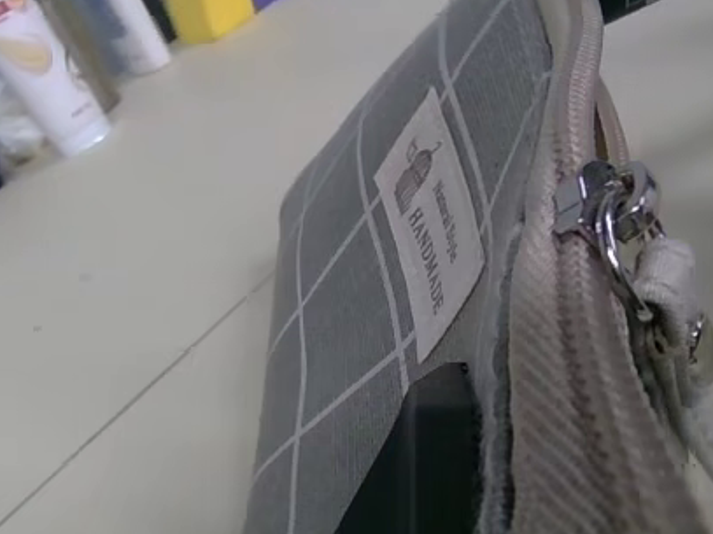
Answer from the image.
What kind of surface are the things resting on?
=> A pale, off-white flat surface
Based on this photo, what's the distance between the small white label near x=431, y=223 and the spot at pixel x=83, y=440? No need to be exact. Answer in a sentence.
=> The distance is about 14 cm.
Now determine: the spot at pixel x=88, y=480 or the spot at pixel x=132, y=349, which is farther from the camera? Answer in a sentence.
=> The spot at pixel x=132, y=349 is the farther one.
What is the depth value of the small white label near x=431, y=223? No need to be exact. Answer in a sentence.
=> That's 13 cm.
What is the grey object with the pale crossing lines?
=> It is a fabric zip pouch.
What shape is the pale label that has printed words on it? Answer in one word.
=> Rectangular
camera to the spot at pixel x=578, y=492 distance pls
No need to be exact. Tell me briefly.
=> Looks like 6 cm.
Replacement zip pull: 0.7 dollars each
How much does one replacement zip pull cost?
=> One replacement zip pull costs 0.7 dollars.
